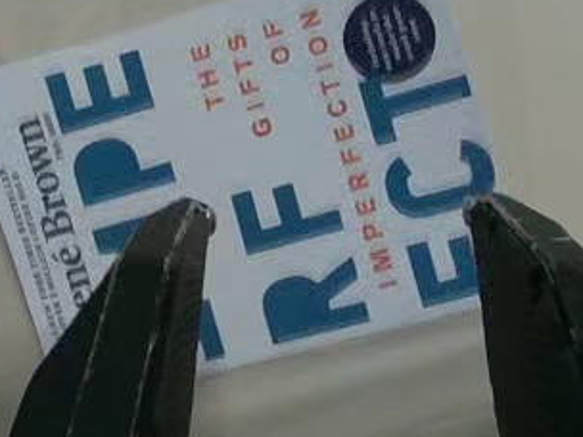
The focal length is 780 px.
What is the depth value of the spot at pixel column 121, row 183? 32.1cm
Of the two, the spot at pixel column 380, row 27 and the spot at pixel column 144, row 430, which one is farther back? The spot at pixel column 380, row 27
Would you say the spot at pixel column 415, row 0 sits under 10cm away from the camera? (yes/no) No
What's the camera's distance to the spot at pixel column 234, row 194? 31.8cm
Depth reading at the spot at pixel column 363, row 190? 31.3cm
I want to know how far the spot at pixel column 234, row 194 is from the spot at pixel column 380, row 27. 9.0cm
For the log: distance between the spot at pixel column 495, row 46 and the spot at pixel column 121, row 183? 17.4cm
